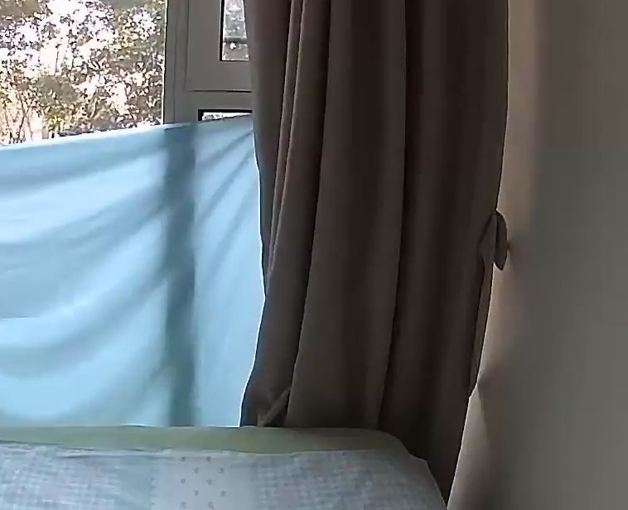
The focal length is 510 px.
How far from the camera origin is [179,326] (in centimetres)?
115.5

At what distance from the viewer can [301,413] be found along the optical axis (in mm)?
1028

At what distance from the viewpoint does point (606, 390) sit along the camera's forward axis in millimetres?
659

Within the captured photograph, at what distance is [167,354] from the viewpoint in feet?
3.828

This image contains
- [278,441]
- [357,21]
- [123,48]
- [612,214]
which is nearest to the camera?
[612,214]

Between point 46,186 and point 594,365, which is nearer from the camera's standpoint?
point 594,365

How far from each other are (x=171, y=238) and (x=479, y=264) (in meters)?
0.657

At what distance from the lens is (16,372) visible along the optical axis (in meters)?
1.092

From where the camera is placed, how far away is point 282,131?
0.902 metres

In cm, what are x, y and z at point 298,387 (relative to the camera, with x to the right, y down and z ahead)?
(-3.0, 26.7, 100.6)

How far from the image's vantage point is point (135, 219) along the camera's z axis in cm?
108.3

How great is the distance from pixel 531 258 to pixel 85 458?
0.923 meters

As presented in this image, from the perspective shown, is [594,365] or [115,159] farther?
[115,159]

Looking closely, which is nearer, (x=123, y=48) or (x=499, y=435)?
(x=499, y=435)

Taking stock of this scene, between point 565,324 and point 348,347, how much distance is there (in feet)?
1.434

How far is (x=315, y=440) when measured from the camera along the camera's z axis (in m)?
0.973

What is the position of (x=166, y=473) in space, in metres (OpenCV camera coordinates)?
(-0.266, 0.389, 0.825)

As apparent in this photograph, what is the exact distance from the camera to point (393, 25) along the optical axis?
0.871 m

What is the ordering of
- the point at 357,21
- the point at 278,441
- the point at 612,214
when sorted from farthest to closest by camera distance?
the point at 278,441 > the point at 357,21 > the point at 612,214

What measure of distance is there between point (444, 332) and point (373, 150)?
39.7 centimetres

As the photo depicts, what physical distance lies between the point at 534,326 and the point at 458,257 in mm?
207

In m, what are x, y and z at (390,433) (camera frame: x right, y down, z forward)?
(0.178, 0.391, 1.079)

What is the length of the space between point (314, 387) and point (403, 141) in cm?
52.1
